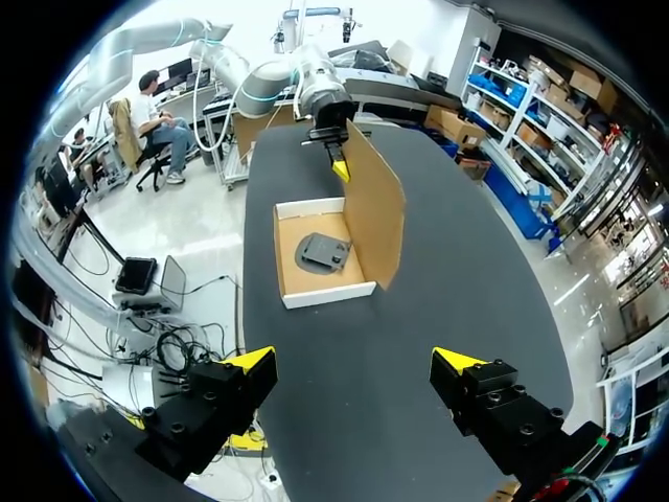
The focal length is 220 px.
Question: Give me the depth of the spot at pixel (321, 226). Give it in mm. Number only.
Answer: 432

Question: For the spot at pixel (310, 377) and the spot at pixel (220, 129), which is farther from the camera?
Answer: spot at pixel (220, 129)

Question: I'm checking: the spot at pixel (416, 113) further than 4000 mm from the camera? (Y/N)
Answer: N

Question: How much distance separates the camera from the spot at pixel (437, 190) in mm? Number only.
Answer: 569

